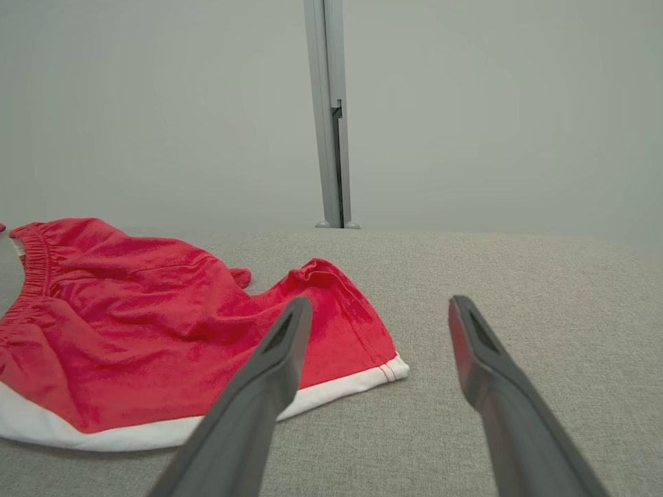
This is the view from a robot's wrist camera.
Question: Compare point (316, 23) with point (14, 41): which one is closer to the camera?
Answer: point (316, 23)

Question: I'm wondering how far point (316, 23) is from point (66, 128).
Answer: 63.5 centimetres

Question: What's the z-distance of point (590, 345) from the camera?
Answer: 23.7 centimetres

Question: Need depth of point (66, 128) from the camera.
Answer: 87.3 centimetres

